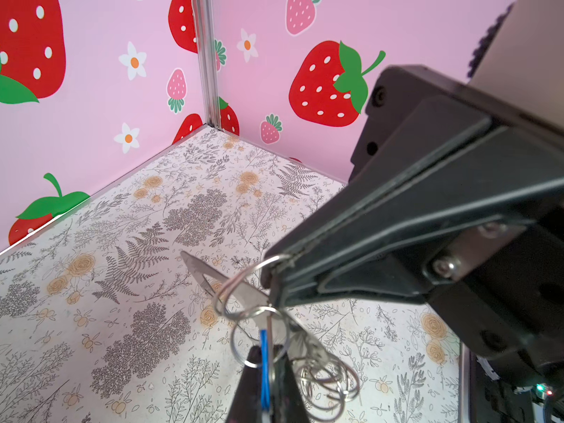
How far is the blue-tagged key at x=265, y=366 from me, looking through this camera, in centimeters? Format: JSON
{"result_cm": 7.7}

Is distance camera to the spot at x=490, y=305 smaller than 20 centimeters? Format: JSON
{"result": true}

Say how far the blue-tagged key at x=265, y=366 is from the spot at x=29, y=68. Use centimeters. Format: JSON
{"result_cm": 54.3}

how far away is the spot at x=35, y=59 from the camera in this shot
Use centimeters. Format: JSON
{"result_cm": 35.8}

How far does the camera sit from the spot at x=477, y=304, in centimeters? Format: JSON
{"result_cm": 9.1}

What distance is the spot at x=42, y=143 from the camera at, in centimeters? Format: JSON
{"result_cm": 39.9}

